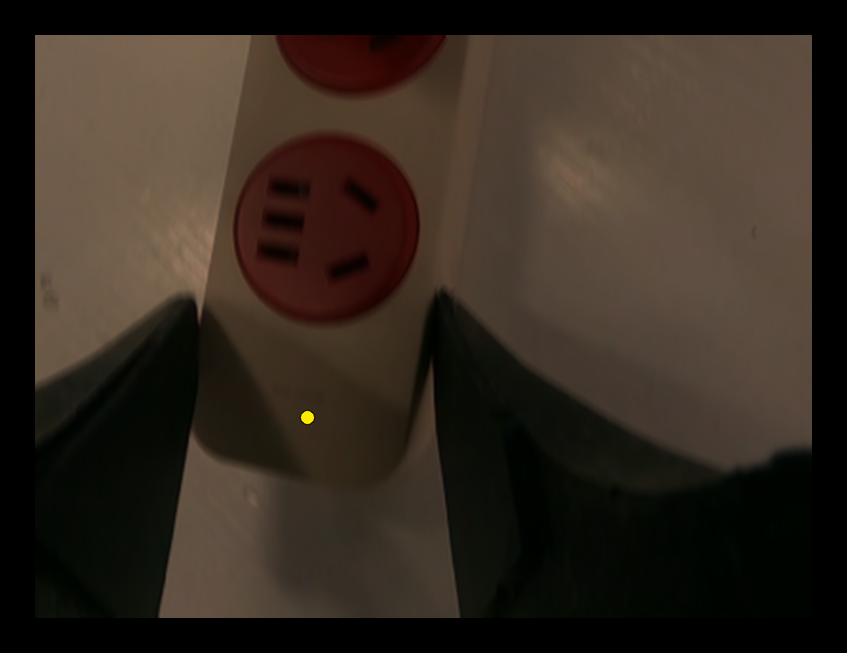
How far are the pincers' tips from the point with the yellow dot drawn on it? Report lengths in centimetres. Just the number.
1.9
